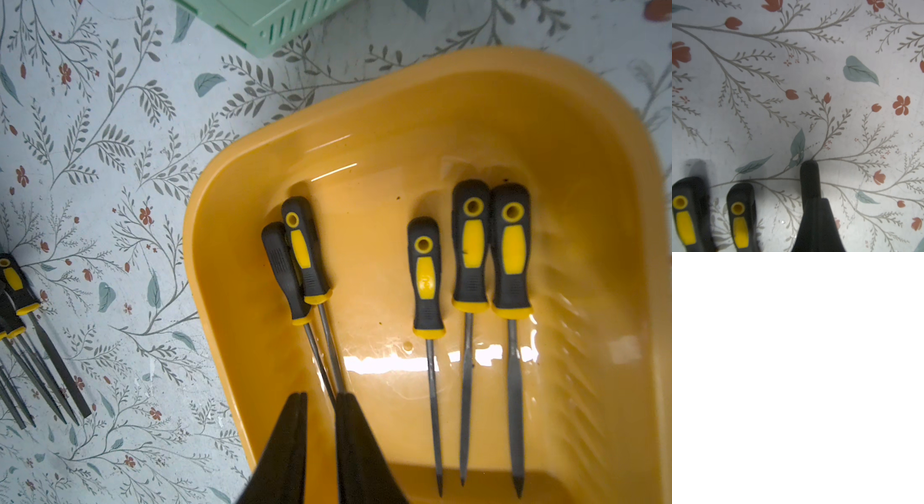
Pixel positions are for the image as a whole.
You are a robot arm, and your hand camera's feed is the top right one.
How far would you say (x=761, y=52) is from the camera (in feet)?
0.349

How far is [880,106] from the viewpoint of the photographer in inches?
4.24

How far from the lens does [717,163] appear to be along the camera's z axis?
110 mm

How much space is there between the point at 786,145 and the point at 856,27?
10.1 cm

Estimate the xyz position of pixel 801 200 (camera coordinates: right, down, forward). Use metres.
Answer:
(0.004, 0.054, 0.111)

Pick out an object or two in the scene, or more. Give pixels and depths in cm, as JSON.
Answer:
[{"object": "spare files", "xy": [684, 218], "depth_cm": 9.7}]

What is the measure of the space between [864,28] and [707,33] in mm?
115

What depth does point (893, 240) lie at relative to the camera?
11.2 cm

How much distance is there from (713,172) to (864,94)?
12.7 centimetres

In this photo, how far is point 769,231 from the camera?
0.366 feet

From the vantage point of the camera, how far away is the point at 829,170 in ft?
0.360

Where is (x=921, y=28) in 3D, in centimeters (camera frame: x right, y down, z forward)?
(10.3, -7.6, 10.5)

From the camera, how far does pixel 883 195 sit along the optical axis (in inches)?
4.35

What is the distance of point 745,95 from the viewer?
0.108 m

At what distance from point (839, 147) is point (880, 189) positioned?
1.95 inches
